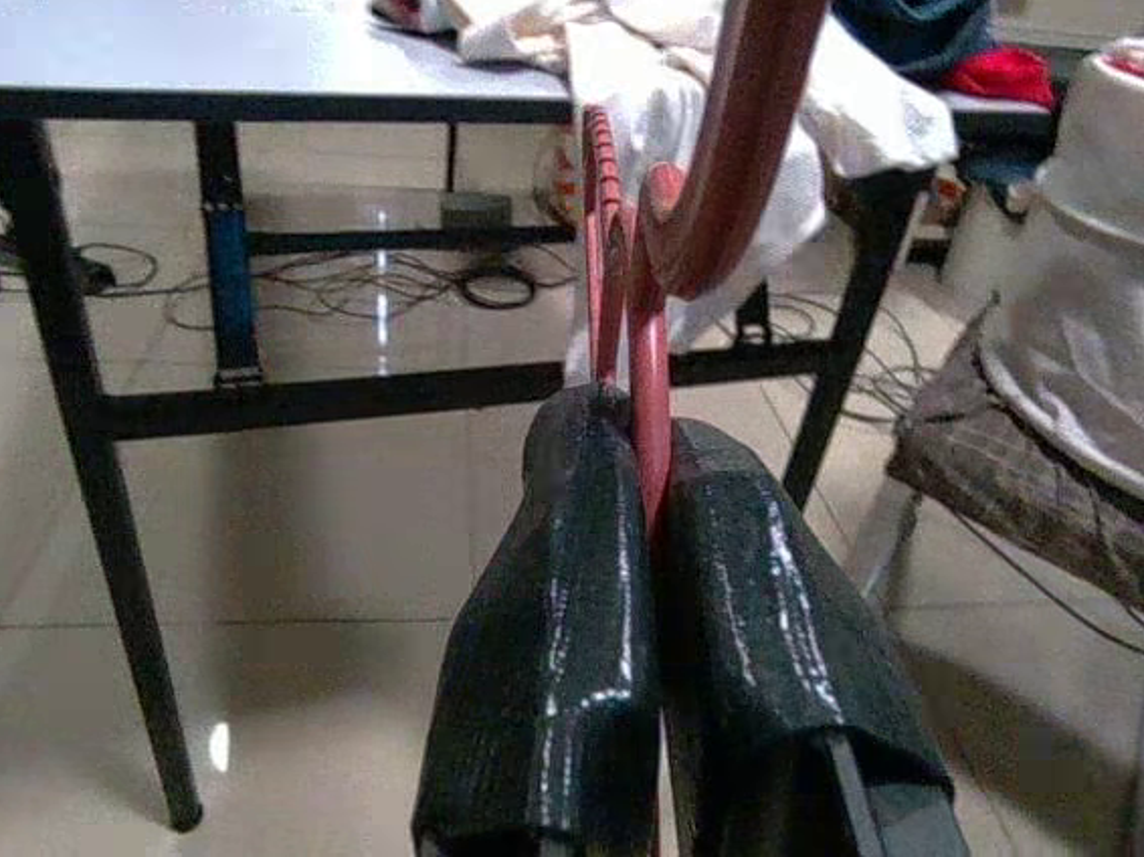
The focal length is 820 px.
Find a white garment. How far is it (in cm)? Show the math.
Pixel: (1098, 336)
Endpoints: (1096, 57), (1096, 471)
Span in pixels = 471 - 57 = 414 px
True span ~ 37.1 cm
Distance from the camera = focal length * true span / span in pixels = 820 * 37.1 / 414 = 73.5 cm
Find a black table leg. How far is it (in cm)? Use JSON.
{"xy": [15, 144], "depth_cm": 45.4}
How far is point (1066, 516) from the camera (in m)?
0.741
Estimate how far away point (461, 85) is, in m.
0.477
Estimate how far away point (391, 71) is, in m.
0.484
